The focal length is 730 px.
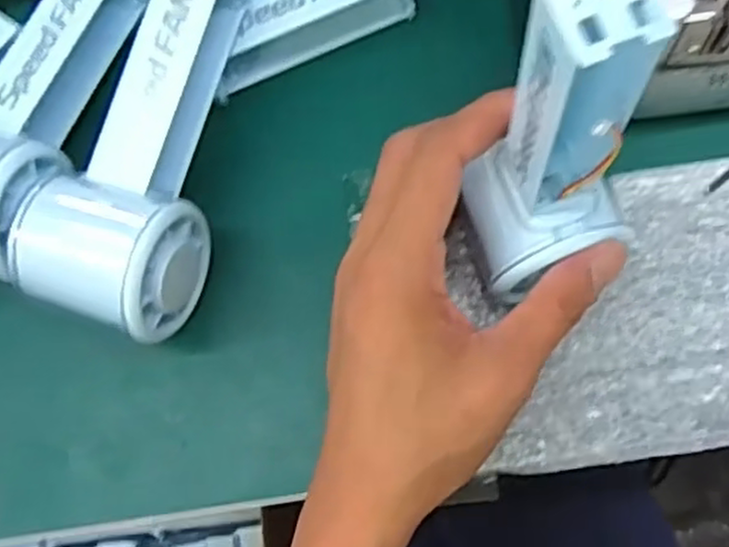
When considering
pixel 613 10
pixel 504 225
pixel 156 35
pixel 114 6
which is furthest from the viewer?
pixel 114 6

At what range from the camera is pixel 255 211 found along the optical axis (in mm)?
333

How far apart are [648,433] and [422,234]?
5.14 inches

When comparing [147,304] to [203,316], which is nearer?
[147,304]

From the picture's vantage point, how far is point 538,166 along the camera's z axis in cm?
26.5

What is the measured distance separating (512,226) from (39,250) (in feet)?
0.589

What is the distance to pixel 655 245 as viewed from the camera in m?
0.313

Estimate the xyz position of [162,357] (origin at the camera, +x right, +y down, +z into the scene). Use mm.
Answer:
(-87, 39, 324)

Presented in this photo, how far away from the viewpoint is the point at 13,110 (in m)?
0.330

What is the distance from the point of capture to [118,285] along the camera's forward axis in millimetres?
281

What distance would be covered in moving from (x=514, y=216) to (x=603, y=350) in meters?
0.076

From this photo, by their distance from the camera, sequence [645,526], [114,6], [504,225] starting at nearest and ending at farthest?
[504,225], [114,6], [645,526]

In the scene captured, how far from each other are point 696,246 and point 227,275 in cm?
20.5

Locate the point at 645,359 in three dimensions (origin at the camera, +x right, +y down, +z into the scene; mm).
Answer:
(119, 37, 298)

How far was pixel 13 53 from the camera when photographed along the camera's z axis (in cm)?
34.0

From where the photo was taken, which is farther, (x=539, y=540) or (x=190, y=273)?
(x=539, y=540)

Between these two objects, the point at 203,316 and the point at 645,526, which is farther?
the point at 645,526

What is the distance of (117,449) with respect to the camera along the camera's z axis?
31.6 centimetres

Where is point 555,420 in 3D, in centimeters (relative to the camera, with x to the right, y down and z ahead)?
(8.0, 6.2, 29.5)

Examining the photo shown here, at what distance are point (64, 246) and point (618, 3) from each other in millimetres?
210

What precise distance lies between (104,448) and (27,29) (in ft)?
0.610

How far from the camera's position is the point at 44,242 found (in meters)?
0.289

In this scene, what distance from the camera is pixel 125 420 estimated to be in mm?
317
